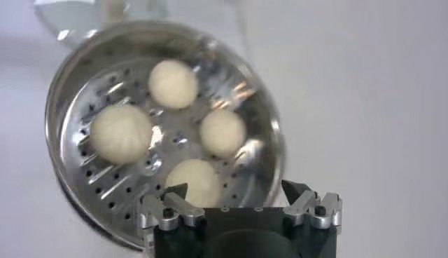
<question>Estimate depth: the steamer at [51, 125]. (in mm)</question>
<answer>Approx. 213 millimeters.</answer>
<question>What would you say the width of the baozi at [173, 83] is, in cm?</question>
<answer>Approx. 7.5 centimeters.</answer>
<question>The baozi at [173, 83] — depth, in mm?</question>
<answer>Approx. 332 millimeters.</answer>
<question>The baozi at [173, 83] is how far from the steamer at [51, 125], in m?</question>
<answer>Approx. 0.161 meters.</answer>
